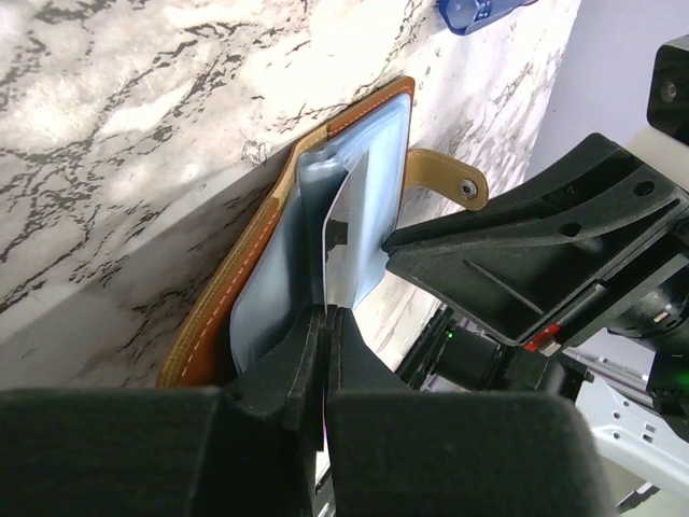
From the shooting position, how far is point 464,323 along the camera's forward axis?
0.497 metres

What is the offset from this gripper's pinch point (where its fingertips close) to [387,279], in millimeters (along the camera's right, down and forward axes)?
(31, -9, 113)

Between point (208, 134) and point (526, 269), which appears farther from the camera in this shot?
point (526, 269)

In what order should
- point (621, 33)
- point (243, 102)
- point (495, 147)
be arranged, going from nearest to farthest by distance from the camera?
point (243, 102), point (495, 147), point (621, 33)

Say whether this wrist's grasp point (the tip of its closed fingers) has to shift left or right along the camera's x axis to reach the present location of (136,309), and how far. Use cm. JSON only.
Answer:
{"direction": "left", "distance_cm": 4.7}

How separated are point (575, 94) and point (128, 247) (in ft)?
1.897

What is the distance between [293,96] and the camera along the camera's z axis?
0.406 feet

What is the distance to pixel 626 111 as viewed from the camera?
0.506 meters

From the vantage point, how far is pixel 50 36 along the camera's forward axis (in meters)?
0.068

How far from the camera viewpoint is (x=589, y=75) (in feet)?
1.644

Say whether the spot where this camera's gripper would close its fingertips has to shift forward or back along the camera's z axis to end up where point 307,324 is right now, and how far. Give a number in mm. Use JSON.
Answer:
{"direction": "back", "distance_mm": 24}

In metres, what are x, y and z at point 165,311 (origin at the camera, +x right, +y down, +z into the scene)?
(-0.050, 0.013, 0.114)

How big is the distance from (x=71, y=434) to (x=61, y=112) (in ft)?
0.214

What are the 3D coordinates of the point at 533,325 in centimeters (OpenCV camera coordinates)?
(9.1, 3.1, 20.7)

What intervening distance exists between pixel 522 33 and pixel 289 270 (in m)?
0.283

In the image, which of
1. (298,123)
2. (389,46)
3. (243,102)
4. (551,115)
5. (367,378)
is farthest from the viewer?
(551,115)

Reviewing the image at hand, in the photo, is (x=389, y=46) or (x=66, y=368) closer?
(x=66, y=368)

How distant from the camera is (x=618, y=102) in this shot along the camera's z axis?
504mm

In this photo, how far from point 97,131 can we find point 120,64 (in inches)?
0.53

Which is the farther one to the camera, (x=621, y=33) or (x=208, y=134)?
(x=621, y=33)

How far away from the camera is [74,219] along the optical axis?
0.083 m

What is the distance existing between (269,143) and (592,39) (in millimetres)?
517

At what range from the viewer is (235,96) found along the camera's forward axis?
0.346 feet

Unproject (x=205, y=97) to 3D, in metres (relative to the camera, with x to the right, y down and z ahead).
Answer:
(-0.033, -0.039, 0.098)

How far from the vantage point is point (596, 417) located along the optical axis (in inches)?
15.68

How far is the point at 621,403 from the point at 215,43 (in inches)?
18.46

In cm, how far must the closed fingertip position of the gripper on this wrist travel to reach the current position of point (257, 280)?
3.8
